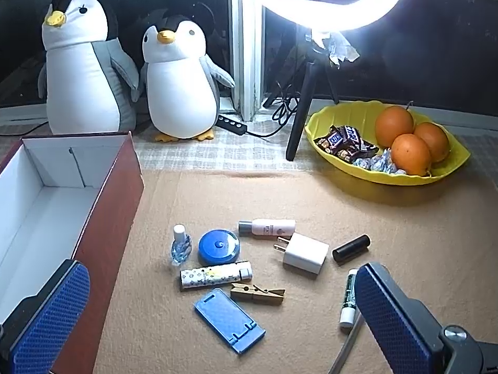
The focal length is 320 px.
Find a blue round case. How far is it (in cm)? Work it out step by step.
Position in the image: (217, 245)
Edge pixels: (197, 247), (240, 247)
Span in pixels = 240 - 197 = 43 px
True span ~ 5.1 cm
Distance = focal length * true span / span in pixels = 320 * 5.1 / 43 = 38.0 cm
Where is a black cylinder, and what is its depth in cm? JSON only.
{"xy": [351, 248], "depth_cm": 36.4}
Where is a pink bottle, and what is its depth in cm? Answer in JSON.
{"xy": [267, 227], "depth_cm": 39.5}
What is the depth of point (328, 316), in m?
0.314
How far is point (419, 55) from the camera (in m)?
0.539
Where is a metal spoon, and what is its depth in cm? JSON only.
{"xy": [342, 357], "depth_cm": 27.4}
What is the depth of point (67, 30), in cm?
44.7
